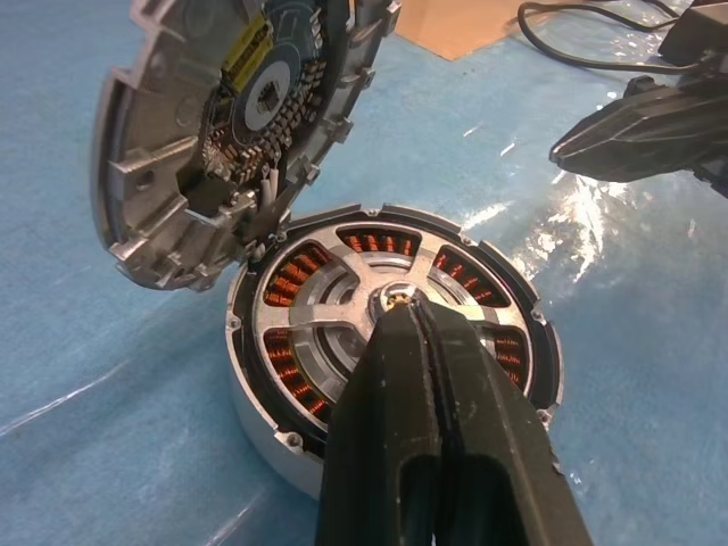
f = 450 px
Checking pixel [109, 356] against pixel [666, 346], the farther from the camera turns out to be pixel [666, 346].
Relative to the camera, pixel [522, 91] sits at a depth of 336 mm.
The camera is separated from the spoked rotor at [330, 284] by 131 mm.
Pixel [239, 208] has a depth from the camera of 107 mm.
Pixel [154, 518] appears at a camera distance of 109 mm.
